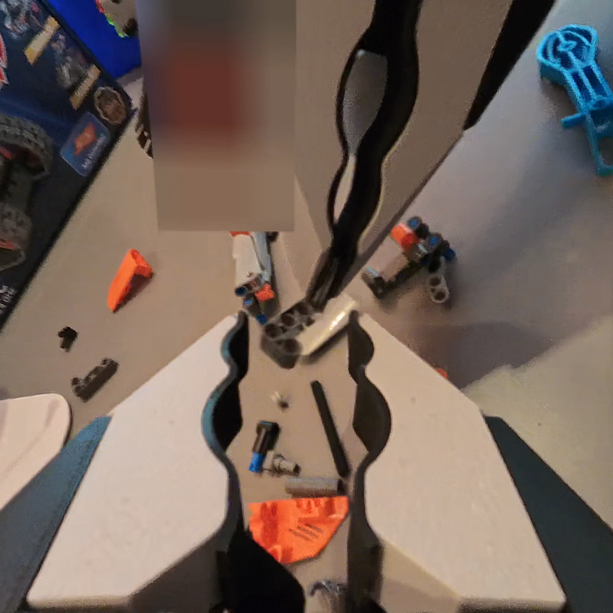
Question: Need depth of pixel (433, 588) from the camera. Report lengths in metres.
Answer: 0.060

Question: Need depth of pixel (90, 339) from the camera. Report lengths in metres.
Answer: 0.324

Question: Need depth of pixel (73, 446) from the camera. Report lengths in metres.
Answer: 0.083

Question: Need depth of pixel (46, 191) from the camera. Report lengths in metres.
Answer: 0.421

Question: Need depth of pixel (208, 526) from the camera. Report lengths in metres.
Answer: 0.067

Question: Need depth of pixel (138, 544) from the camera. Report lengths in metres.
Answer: 0.065

